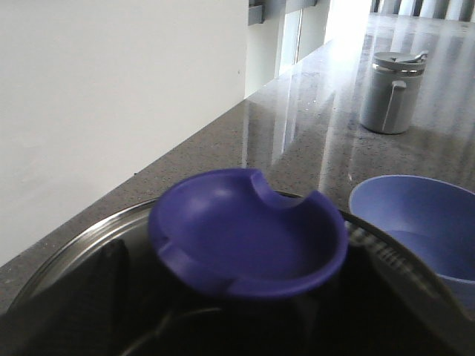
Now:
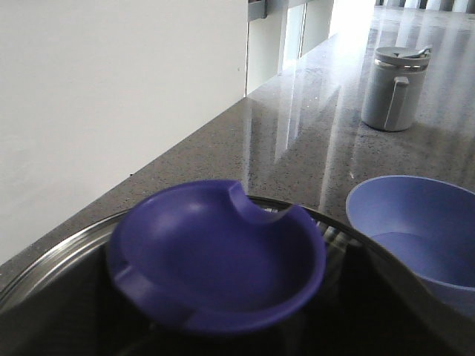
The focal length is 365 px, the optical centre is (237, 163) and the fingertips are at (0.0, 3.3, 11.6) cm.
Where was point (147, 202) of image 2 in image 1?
[177, 187]
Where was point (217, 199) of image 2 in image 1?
[240, 186]
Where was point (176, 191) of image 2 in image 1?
[202, 178]
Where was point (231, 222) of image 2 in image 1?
[255, 206]
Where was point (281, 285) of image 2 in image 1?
[307, 261]
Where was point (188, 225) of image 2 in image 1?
[217, 208]
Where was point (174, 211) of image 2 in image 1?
[202, 195]
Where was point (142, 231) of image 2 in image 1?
[176, 212]
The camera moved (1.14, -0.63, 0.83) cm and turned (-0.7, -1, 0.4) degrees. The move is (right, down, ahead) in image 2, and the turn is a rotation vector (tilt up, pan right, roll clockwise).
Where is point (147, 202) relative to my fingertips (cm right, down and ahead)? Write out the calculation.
Match in image 1: (177, 187)
Lens distortion: small
Without the rotation = (177, 187) rotated by (0.7, 1, -0.4) degrees = (184, 183)
Disparity in x = 184 - 147 = 37 px
Pixels from centre = 184 - 237 = -53 px
Depth = (focal length * move right - pixels from centre * move ahead) / disparity = (365 * 1.14 - (-53) * 0.83) / 37 = (416.1 - (-43.99)) / 37 = 460.09 / 37 = 12.4 cm
Right of the camera = (x - centre x) * depth / focal length = (147 - 237) * 12.4 / 365 = -3.1 cm
Down from the camera = (y - centre y) * depth / focal length = (202 - 163) * 12.4 / 365 = 1.3 cm
Offset = (right, down, depth) - fingertips = (-3.1, 1.3, 12.4) - (0.0, 3.3, 11.6) = (-3.1, -2.0, 0.8) cm
Would closing now pinch that exact spot? maybe
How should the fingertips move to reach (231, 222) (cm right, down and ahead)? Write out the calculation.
Match in image 1: (255, 206)
Lens distortion: small
Without the rotation = (255, 206) rotated by (0.7, 1, -0.4) degrees = (262, 201)
Disparity in x = 262 - 231 = 31 px
Pixels from centre = 262 - 237 = 25 px
Depth = (focal length * move right - pixels from centre * move ahead) / disparity = (365 * 1.14 - 25 * 0.83) / 31 = (416.1 - 20.75) / 31 = 395.35 / 31 = 12.8 cm
Right of the camera = (x - centre x) * depth / focal length = (231 - 237) * 12.8 / 365 = -0.2 cm
Down from the camera = (y - centre y) * depth / focal length = (222 - 163) * 12.8 / 365 = 2.1 cm
Offset = (right, down, depth) - fingertips = (-0.2, 2.1, 12.8) - (0.0, 3.3, 11.6) = (-0.2, -1.2, 1.2) cm
Would closing now pinch that exact spot? maybe
